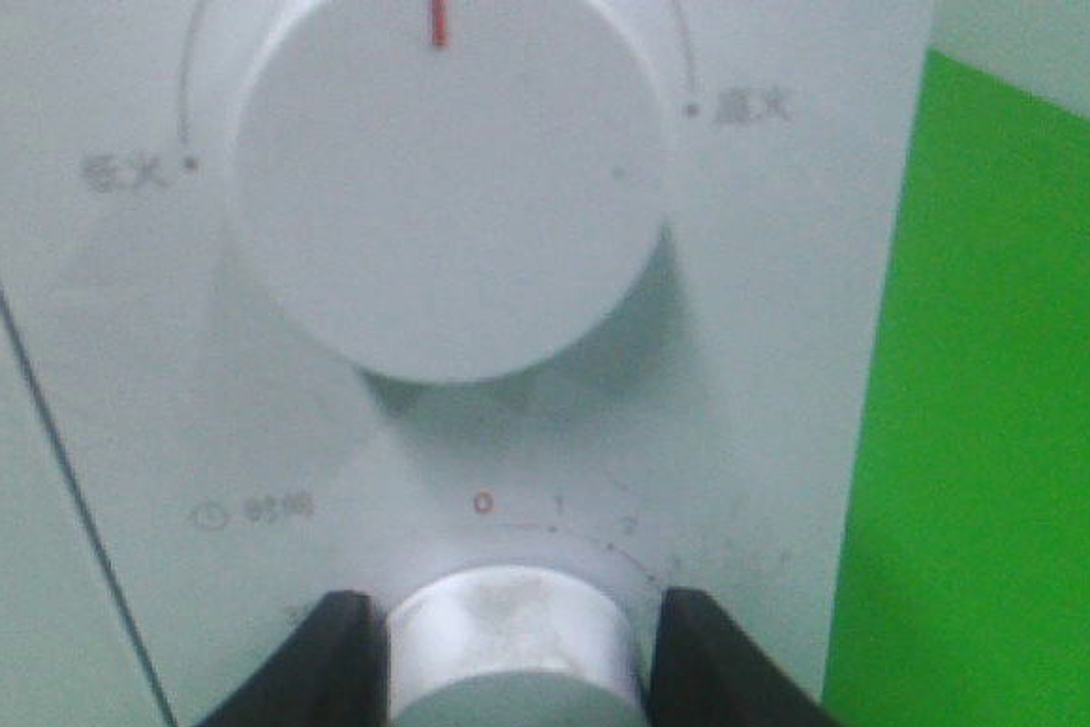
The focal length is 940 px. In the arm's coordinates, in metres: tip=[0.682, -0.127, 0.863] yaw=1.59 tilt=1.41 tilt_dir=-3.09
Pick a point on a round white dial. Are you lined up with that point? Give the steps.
Round white dial: at (444, 164)
Where the gripper would land, going straight down: (512, 659)
Offset right in the image ≈ 0.004 m
Offset up in the image ≈ -0.011 m (measured parallel to the ground, though from here the point appears above the landing spot)
Image right, in the arm's axes = (cos(yaw), sin(yaw)) = (cos(1.59), sin(1.59)) = (-0.019, 1.000)
Image up, in the arm's axes = (-sin(yaw), cos(yaw)) = (-1.000, -0.019)
Move = offset right * image right + offset up * image up = 0.004 * (-0.019, 1.000) + (-0.011) * (-1.000, -0.019) = (0.011, 0.004) m
New position = tip + move = (0.682, -0.127) + (0.011, 0.004) = (0.693, -0.123) m
Distance to move = sqrt(0.011^2 + 0.004^2) = 0.012 m
Lined up (within 0.02 m)? 0.012 < 0.02, so yes
